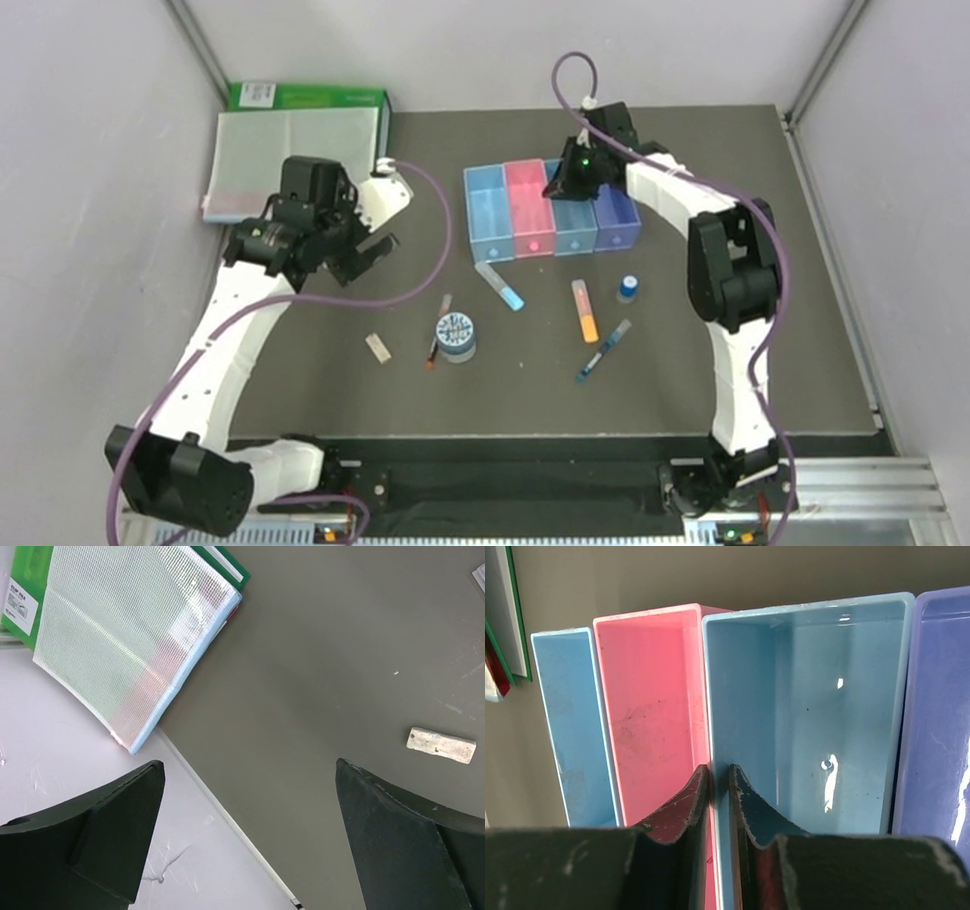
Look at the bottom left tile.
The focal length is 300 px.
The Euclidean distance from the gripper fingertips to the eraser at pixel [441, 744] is 8.8 inches.
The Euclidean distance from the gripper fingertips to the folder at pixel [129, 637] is 13.3 inches.
